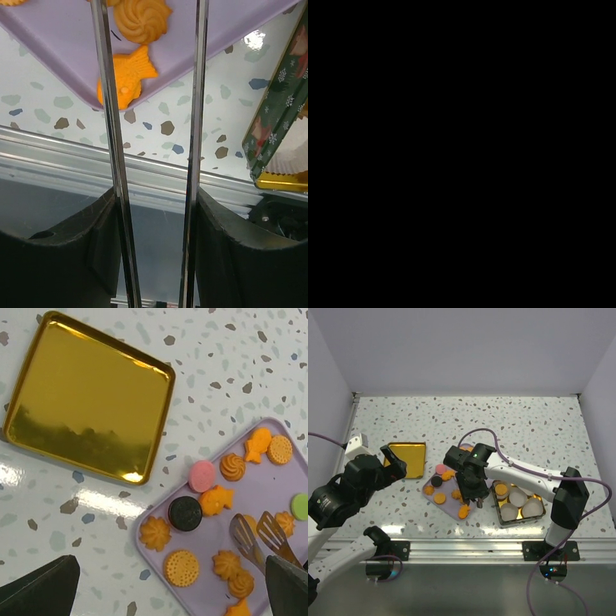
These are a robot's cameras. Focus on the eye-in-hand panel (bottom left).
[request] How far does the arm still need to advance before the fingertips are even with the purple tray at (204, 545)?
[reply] Roughly 0.180 meters
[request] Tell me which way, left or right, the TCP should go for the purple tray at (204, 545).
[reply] Right
